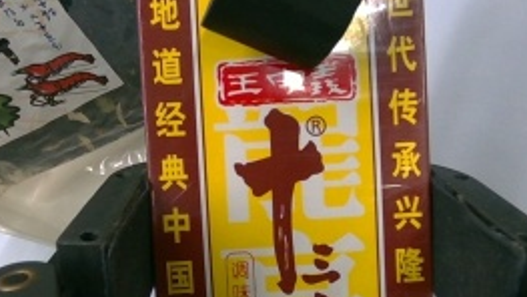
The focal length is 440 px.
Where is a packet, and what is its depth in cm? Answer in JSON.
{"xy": [289, 145], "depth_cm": 8.1}
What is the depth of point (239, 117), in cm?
8.0
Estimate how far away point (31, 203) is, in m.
0.321
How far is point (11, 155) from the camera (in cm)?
25.7
